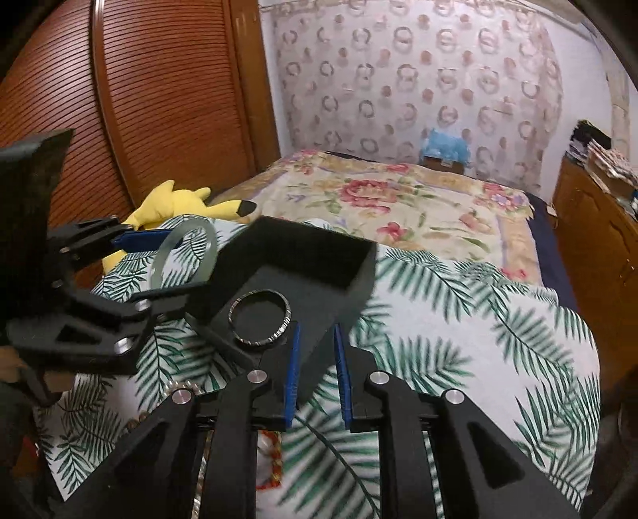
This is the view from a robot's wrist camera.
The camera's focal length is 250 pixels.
Estimate the camera's range to point (407, 179). Tell me briefly.
That's 41.8 in.
Depth estimate for point (513, 219), please. Tell me briefly.
Roughly 30.5 in.
Along the viewing direction, how far away is point (190, 243)? Tell me briefly.
Looks like 13.2 in.
Verify: point (145, 270) has smaller depth from the camera than point (143, 182).
Yep
Is point (404, 111) at a shallower depth than point (180, 362)?
Nope
I'm wondering how far point (513, 219) is from point (190, 243). Tell me briefly.
Close to 44.0 in.
